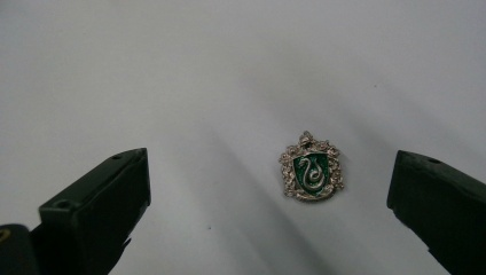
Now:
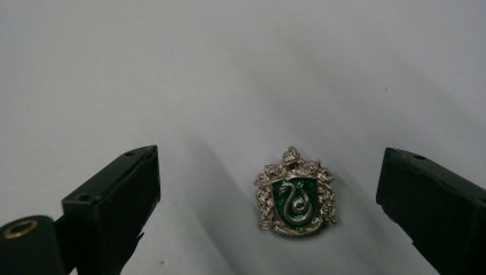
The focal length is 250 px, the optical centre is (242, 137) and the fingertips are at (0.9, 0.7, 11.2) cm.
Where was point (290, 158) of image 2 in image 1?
[305, 139]
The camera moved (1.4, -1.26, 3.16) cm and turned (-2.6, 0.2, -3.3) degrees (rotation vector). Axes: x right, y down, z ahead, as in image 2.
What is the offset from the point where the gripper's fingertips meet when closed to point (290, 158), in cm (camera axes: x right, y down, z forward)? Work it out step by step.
In image 1: (305, 139)
Lens distortion: small
Corrected for the turn = (305, 139) rotated by (2.6, -0.2, 3.3) degrees = (304, 131)
Parallax in y = 131 − 158 = -27 px
Pixels from centre = 131 − 137 = -6 px
Depth = (focal length × move down − pixels from centre × move ahead) / parallax = (250 × (-1.26) − (-6) × 3.16) / (-27) = (-315 − (-18.96)) / (-27) = -296.04 / (-27) = 11.0 cm
Right of the camera = (x − centre x) × depth / focal length = (290 − 242) × 11.0 / 250 = 2.1 cm
Down from the camera = (y − centre y) × depth / focal length = (158 − 137) × 11.0 / 250 = 0.9 cm
From the fingertips = (right, down, depth) − fingertips = (2.1, 0.9, 11.0) − (0.9, 0.7, 11.2) = (1.2, 0.2, -0.2) cm
Is that point where the fingertips would close? yes
